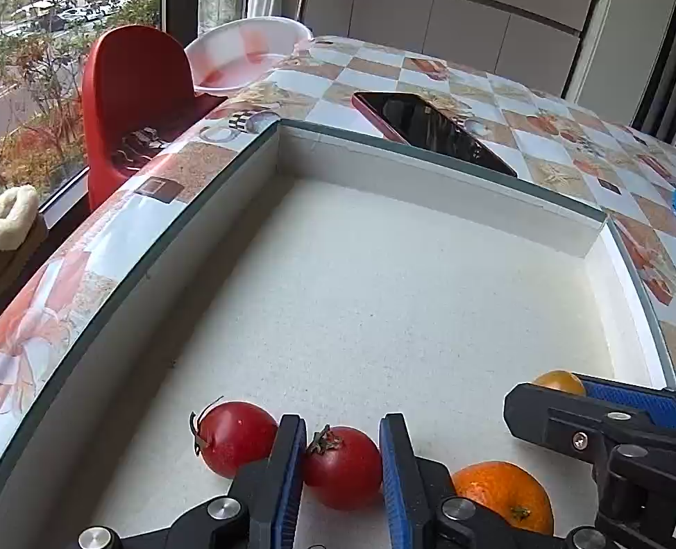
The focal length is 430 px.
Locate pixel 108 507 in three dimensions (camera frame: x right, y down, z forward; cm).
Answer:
(-7.1, 6.9, 10.2)

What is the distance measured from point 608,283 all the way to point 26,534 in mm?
279

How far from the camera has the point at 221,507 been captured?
0.074 m

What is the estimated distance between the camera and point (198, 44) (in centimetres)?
110.3

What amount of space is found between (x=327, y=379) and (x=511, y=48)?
1647 mm

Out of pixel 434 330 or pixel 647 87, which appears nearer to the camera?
pixel 434 330

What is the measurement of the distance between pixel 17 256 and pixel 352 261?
749 mm

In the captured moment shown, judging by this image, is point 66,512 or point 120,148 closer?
point 66,512

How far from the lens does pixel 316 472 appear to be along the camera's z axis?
10.6 centimetres

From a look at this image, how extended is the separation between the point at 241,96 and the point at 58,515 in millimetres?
341

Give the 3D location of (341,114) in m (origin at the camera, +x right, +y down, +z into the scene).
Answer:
(0.002, -0.136, 0.348)

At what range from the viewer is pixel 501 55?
139.3cm

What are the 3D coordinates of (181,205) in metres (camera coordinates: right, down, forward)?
(-0.084, -0.038, 0.218)

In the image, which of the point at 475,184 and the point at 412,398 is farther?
the point at 475,184

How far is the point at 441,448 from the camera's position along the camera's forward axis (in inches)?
5.29

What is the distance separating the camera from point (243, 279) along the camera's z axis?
0.184 meters

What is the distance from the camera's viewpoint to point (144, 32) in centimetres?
75.4

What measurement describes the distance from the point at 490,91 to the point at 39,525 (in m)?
0.603

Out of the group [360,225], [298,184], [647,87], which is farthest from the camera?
[647,87]

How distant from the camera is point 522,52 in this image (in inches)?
53.67

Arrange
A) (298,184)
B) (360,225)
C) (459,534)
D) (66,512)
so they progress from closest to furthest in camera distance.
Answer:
(459,534) → (66,512) → (360,225) → (298,184)

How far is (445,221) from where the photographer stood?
0.243 m

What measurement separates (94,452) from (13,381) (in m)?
0.050
